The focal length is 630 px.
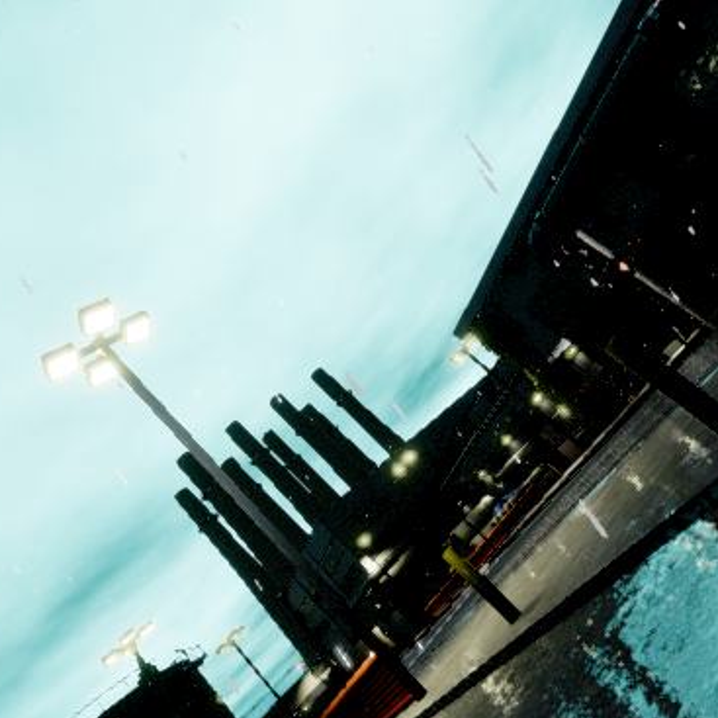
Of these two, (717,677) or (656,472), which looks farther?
(656,472)

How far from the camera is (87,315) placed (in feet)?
42.9

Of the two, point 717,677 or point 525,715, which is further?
point 525,715

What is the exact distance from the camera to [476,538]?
5343 cm

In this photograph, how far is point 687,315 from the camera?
23025 millimetres

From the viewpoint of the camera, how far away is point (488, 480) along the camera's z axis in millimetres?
59393

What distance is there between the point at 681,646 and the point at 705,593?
407 mm

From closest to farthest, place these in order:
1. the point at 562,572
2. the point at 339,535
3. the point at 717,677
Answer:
the point at 717,677 → the point at 562,572 → the point at 339,535

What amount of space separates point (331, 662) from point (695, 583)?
274 ft

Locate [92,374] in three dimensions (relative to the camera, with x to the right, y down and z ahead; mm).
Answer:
(-6065, 349, 14502)

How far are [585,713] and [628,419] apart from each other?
26524 mm

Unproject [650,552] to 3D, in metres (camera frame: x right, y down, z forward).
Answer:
(2.41, 1.59, 5.13)

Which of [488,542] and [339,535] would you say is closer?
[488,542]

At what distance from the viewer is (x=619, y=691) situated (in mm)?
3468

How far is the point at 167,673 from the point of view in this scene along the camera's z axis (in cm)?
4753

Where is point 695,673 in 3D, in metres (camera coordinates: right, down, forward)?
(1.51, 1.41, 2.80)

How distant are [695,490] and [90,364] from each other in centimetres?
1303

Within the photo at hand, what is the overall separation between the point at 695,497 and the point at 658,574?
628 mm

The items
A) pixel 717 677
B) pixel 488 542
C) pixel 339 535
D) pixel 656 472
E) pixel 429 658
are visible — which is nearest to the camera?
pixel 717 677

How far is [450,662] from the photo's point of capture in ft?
37.5

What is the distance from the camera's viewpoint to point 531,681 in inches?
217

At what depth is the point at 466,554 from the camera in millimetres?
54594

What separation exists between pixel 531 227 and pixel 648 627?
105 feet
